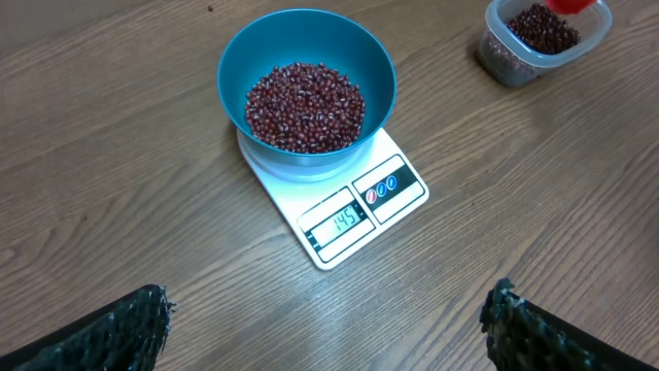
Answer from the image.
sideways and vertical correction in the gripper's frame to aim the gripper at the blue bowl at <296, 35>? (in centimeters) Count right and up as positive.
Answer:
-3.7, 6.0
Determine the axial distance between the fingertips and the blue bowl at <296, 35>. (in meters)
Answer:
0.321
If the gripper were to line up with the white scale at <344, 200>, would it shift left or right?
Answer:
right
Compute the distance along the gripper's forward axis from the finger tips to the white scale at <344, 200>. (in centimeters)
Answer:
24.3
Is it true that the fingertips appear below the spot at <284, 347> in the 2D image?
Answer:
no
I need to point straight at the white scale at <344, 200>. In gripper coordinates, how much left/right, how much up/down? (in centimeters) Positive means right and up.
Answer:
1.5, -9.8
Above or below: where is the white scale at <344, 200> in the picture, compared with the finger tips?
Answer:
above
